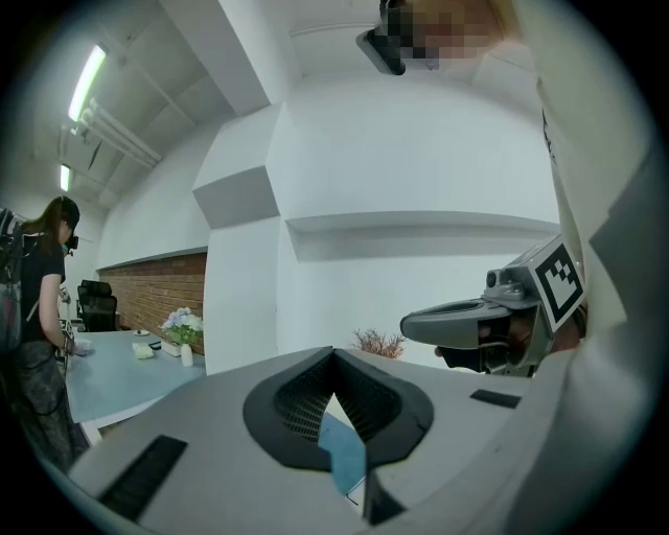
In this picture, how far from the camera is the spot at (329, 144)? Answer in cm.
About 65.5 cm.
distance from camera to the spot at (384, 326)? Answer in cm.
About 64.7 cm.
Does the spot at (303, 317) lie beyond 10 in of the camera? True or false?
True.
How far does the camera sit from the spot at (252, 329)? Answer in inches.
About 20.8 in.
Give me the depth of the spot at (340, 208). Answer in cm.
About 59.0 cm.
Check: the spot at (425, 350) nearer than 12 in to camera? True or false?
False.
